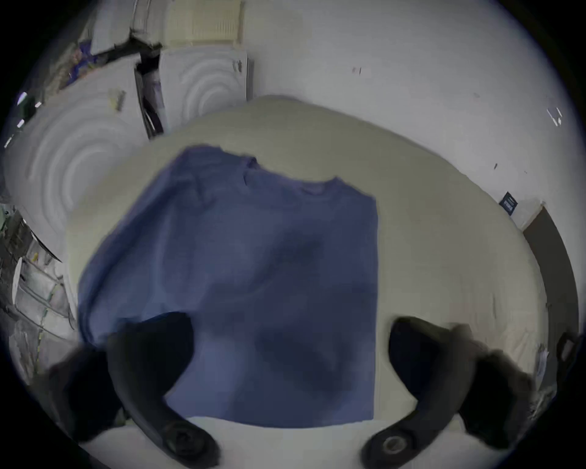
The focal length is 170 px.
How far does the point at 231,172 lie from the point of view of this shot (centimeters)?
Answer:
25.1 centimeters
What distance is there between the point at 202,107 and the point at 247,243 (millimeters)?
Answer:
809 millimeters
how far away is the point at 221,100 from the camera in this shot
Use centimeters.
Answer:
65.6 centimeters
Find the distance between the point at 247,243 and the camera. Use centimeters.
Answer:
17.7 centimeters
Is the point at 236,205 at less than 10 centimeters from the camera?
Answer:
Nope
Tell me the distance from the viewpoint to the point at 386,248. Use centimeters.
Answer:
21.1 centimeters
